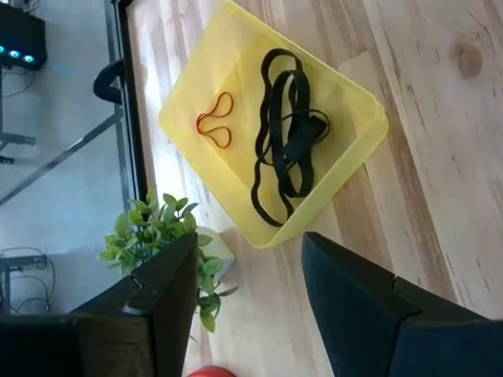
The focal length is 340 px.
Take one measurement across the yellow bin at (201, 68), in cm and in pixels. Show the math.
Real size ≈ 20.6 cm
Opposite edges: (217, 198), (312, 55)
Size in pixels = √((312 − 217)² + (198 − 55)²) = 172 px
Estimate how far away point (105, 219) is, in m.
2.352
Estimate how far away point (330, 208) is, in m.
0.374
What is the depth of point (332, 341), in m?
0.084
